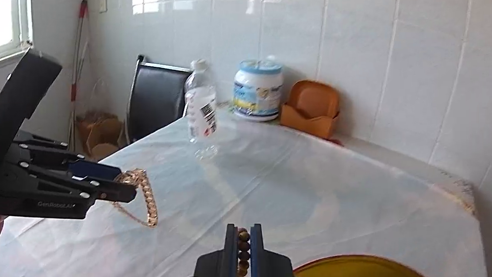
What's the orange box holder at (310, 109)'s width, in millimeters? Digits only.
153
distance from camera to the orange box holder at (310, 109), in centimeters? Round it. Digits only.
76
